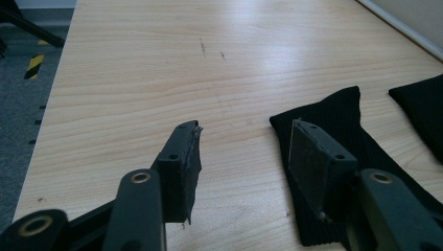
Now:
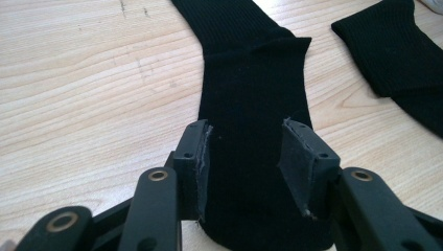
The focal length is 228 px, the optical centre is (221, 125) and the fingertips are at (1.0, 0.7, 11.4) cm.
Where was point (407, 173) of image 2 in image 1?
out of view
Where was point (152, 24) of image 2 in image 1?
[228, 67]
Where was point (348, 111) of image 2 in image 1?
[414, 173]
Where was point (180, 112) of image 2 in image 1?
[257, 149]
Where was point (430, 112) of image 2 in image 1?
out of view
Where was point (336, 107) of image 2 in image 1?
[402, 167]
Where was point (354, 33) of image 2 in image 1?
[413, 100]
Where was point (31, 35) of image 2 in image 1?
[127, 61]
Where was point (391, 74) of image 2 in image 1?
out of view
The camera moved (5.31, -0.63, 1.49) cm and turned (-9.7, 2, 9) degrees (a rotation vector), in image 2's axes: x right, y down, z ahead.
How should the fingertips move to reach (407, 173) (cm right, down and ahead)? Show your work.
Match in image 1: out of view, so can't triangulate
Estimated depth ~ 15.2 cm
Right of the camera ~ 12.6 cm
Down from the camera ~ 3.2 cm
Offset = (right, down, depth) - fingertips = (12.6, 3.2, 15.2) - (1.0, 0.7, 11.4) = (11.6, 2.5, 3.8) cm
Between the fingers? no
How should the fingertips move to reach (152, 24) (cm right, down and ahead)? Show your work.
Match in image 1: (228, 67)
Lens distortion: small
Corrected for the turn = (228, 67) rotated by (9.7, -2, -9) degrees = (207, 24)
Shift in x = 207 - 152 = 55 px
Pixels from centre = 207 - 221 = -14 px
Depth = (focal length * move right - pixels from centre * move ahead) / shift = (228 * 5.31 - (-14) * 1.49) / 55 = (1210.68 - (-20.86)) / 55 = 1231.54 / 55 = 22.4 cm
Right of the camera = (x - centre x) * depth / focal length = (152 - 221) * 22.4 / 228 = -6.8 cm
Down from the camera = (y - centre y) * depth / focal length = (24 - 125) * 22.4 / 228 = -9.9 cm
Offset = (right, down, depth) - fingertips = (-6.8, -9.9, 22.4) - (1.0, 0.7, 11.4) = (-7.8, -10.6, 11.0) cm
Between the fingers? no
